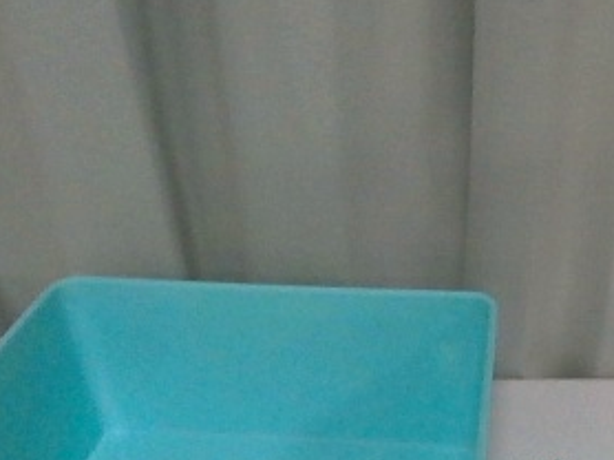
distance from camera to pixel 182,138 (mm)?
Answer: About 494 mm from the camera.
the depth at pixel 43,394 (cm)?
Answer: It's 47.9 cm away.
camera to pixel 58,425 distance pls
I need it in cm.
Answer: Somewhere near 49.2 cm.
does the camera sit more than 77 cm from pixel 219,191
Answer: no
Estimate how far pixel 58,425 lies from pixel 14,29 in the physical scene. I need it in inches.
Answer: Looks like 8.0 in.
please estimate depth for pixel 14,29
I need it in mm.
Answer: I'd say 459 mm.
